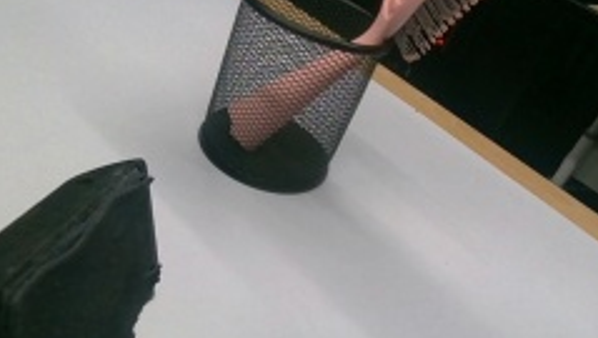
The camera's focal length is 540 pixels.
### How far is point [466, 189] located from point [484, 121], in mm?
1514 millimeters.

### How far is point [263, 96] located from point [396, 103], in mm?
224 millimeters.

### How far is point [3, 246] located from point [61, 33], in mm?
348 millimeters.

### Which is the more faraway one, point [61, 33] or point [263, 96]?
Point [61, 33].

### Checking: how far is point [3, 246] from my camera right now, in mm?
68 millimeters.

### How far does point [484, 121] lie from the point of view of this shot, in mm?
1814 millimeters.

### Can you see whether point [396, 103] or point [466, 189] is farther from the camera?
Point [396, 103].

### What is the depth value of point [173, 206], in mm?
278 millimeters.

